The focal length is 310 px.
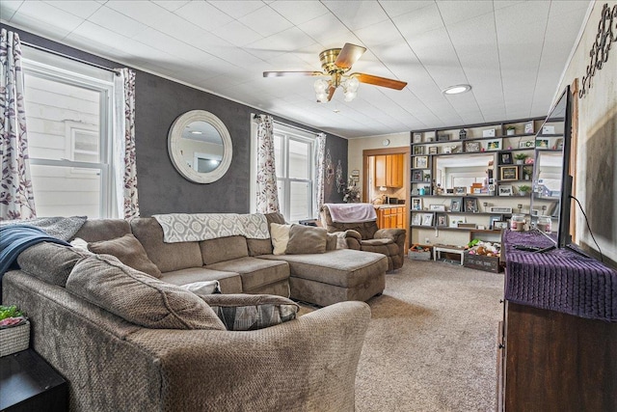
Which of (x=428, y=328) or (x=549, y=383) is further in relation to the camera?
(x=428, y=328)

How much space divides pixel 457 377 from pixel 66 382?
2.02 meters

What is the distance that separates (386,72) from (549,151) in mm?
1751

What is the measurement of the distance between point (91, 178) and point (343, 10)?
2707 mm

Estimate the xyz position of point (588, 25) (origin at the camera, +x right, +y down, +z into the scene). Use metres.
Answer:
(1.95, -1.25, 2.13)

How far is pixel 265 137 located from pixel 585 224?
3616mm

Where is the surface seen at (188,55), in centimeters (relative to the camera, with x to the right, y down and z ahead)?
(-112, -140, 285)

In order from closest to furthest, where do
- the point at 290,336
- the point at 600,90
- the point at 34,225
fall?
1. the point at 290,336
2. the point at 600,90
3. the point at 34,225

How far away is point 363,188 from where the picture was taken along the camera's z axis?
261 inches

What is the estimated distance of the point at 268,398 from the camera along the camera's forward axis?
0.78 m

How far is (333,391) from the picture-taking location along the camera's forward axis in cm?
105

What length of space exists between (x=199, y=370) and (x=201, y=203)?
11.0 feet

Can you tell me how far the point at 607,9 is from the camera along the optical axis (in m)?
1.63

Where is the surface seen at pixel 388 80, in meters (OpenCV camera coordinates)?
(0.67, -1.06, 2.59)

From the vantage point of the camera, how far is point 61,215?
2.78 m

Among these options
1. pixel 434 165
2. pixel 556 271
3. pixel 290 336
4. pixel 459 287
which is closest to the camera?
pixel 290 336

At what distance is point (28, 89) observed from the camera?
2557 mm

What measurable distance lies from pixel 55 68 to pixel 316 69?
7.70ft

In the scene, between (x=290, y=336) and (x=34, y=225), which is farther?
(x=34, y=225)

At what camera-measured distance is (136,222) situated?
2.82 m

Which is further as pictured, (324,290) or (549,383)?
(324,290)

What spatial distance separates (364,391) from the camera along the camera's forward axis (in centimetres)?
178

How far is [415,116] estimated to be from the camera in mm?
4848
